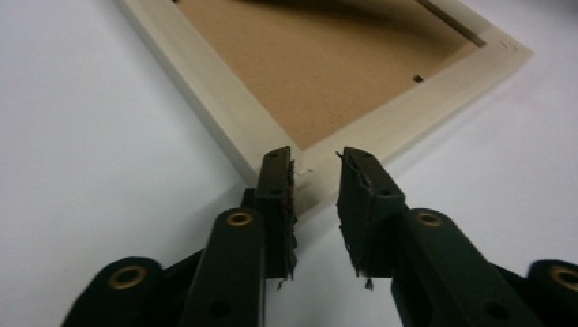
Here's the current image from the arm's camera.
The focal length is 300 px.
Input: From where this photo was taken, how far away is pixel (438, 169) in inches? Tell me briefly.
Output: Around 6.2 inches.
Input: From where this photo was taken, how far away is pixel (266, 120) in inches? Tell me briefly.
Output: Around 5.1 inches.
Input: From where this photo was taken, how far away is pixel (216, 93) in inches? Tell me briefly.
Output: Around 5.4 inches.
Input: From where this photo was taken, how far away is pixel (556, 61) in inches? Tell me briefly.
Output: Around 8.8 inches.
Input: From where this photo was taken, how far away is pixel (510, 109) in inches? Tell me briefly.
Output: Around 7.5 inches.
